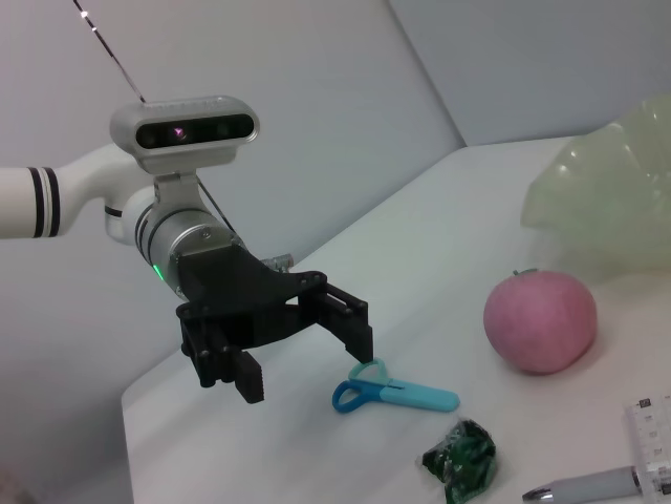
Of the point at (330,281) and the point at (135,454), the one nearer the lens is the point at (135,454).
For the point at (598,149) versus the point at (9,364), closer to the camera is the point at (598,149).
Straight-line distance, the point at (9,364) to the point at (74,116): 31.4 centimetres.
The camera's distance to the point at (239,272) comes out to 38.4 centimetres.
The camera is separated from the point at (74,116) by 78.3 centimetres.
From where the picture was taken, the point at (23,54) is about 75.6 centimetres away.
The direct distance between the point at (239,272) and the point at (23,54) works out to 54.6 centimetres.
The estimated distance from the point at (135,454) to the point at (330,281) is 27.9 centimetres.
